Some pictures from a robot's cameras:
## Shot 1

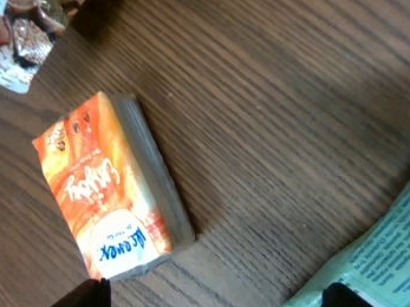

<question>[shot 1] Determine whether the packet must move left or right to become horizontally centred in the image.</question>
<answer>Right.</answer>
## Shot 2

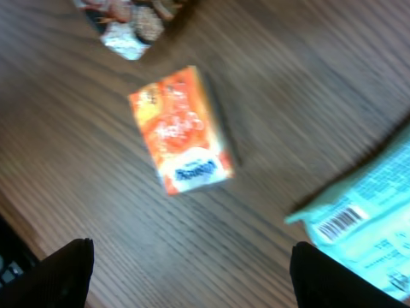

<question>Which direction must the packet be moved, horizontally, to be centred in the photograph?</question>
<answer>Left.</answer>
